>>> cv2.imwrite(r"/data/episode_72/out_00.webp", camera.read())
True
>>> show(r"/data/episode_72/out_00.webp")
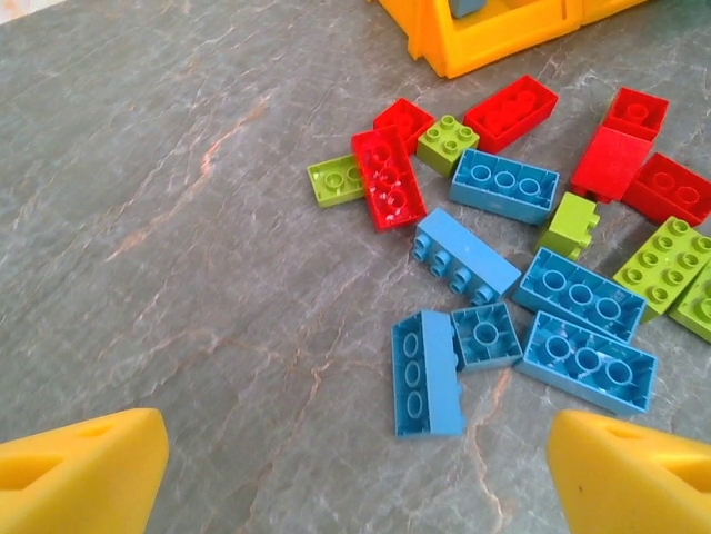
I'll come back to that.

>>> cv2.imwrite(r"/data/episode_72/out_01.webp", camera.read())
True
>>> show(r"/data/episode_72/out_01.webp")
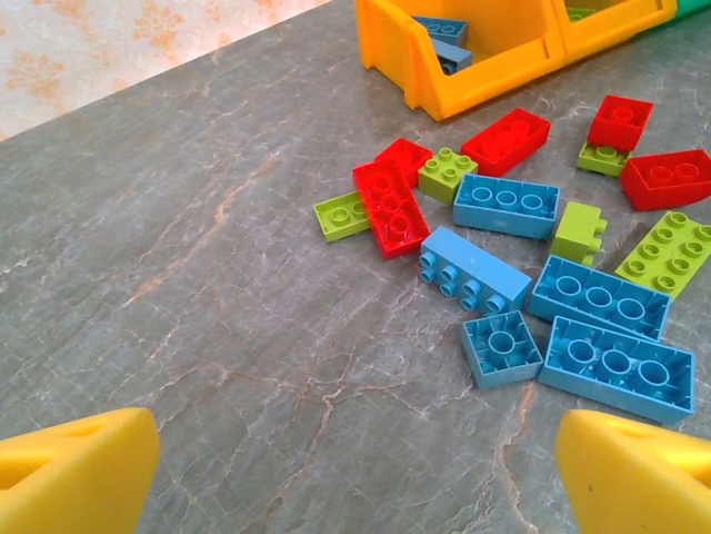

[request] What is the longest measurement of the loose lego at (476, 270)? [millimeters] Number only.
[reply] 67
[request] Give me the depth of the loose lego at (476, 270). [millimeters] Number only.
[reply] 246
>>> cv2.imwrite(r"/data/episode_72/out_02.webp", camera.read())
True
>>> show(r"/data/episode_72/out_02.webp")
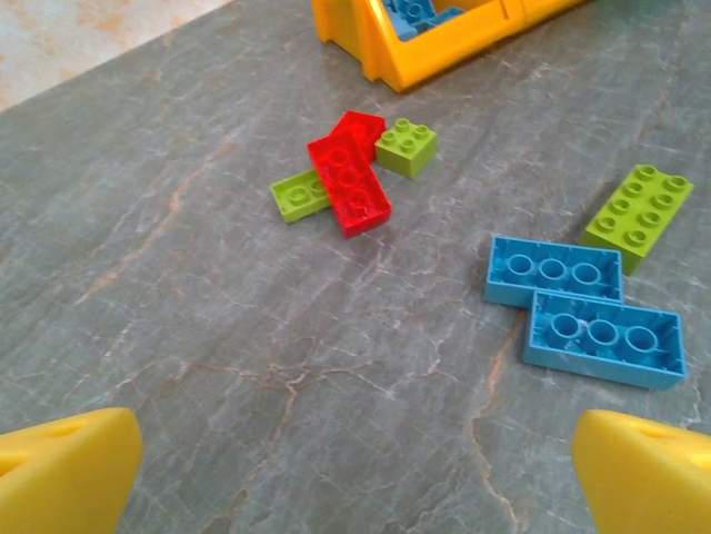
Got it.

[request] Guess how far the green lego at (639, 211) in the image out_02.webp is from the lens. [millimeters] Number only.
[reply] 242
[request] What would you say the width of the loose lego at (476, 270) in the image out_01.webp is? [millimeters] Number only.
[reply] 35
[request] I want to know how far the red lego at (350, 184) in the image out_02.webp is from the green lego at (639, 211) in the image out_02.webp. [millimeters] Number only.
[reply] 168
